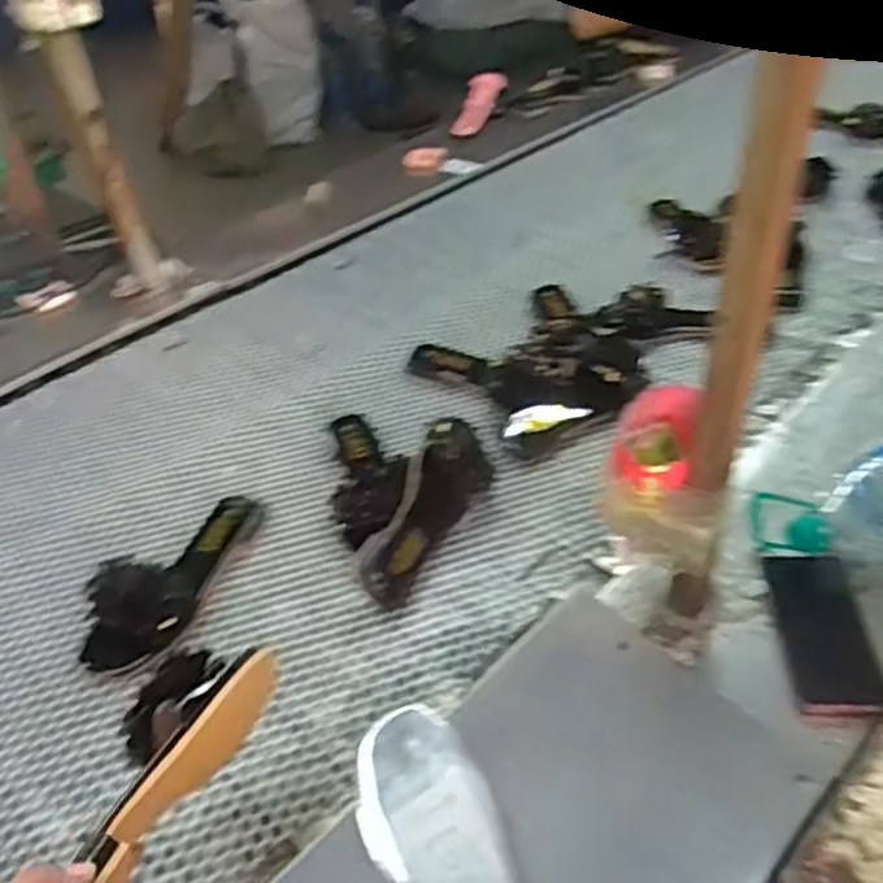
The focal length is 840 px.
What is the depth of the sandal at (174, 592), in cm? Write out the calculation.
Opposite edges: (230, 496), (103, 674)
Actual span: about 22.6 cm
Span in the image = sqrt((230 - 103)^2 + (674 - 496)^2) = 219 px
Distance from the camera = focal length * actual span / span in the image = 840 * 22.6 / 219 = 86.7 cm
